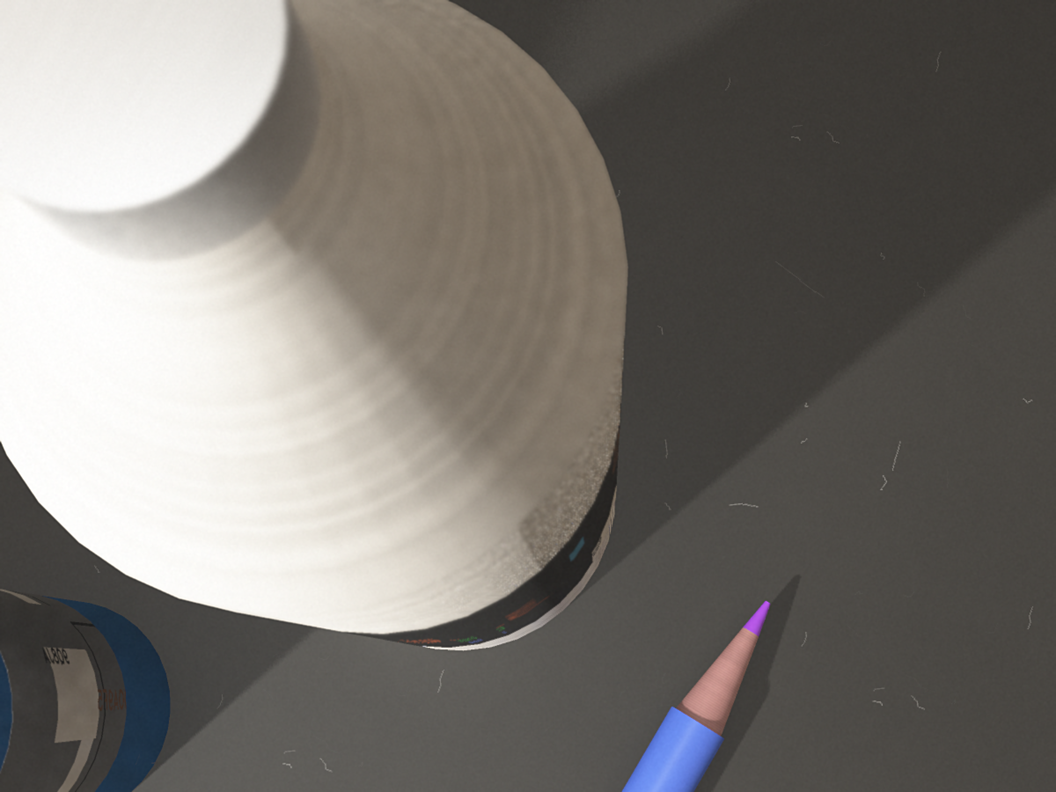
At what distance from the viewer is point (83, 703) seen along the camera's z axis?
1.158 ft

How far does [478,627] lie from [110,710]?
114 mm

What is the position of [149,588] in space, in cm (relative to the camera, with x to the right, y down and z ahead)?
(-10.7, 5.4, 43.0)

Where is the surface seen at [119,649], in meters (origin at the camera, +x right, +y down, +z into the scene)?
(-0.106, 0.065, 0.394)

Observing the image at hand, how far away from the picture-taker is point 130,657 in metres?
0.399

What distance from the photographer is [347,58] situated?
15.5cm

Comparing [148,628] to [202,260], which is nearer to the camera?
[202,260]

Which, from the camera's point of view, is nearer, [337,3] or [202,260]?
[202,260]

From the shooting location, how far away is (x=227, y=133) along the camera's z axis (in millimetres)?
123

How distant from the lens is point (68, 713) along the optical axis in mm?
343

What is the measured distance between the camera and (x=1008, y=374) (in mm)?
429

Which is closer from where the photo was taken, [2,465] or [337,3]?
[337,3]

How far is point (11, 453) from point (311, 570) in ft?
0.146

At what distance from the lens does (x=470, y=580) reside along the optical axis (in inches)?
8.49

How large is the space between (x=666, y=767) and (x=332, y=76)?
28.7 centimetres

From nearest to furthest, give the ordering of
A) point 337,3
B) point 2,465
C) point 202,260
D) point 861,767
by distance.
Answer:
point 202,260
point 337,3
point 861,767
point 2,465

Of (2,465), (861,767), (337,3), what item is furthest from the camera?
(2,465)

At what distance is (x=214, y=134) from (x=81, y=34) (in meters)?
0.014

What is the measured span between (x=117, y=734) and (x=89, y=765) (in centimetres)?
1.6

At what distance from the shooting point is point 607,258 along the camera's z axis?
19.5cm

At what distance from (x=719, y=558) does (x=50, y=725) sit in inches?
7.24

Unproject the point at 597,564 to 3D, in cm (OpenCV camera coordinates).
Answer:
(1.9, 4.6, 42.0)

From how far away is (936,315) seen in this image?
0.433 meters
